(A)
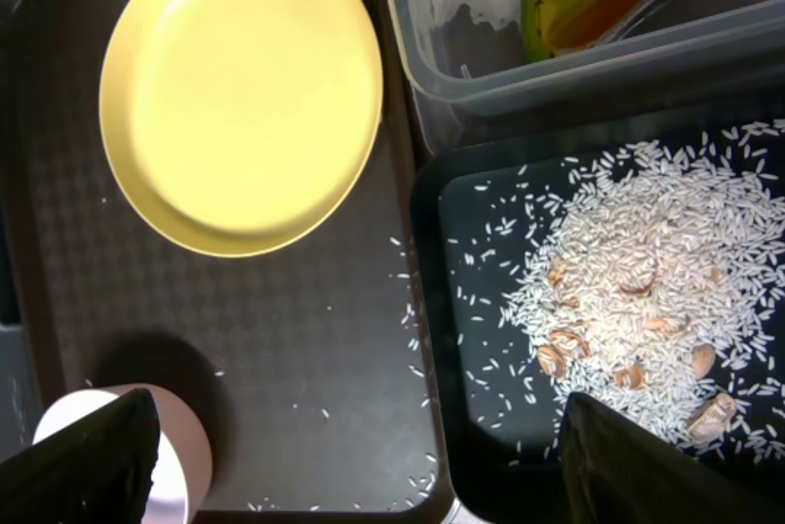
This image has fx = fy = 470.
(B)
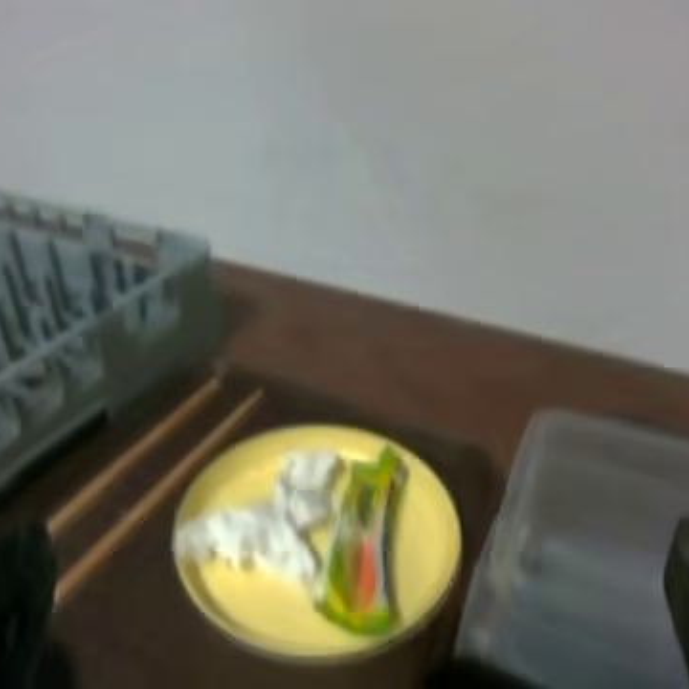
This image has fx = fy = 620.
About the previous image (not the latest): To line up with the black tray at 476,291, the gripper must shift right.
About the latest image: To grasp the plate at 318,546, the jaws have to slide left.
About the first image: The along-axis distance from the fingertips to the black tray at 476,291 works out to 6 inches.
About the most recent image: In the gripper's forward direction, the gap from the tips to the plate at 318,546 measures 10 inches.
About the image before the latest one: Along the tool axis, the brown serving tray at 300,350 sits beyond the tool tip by 7 inches.
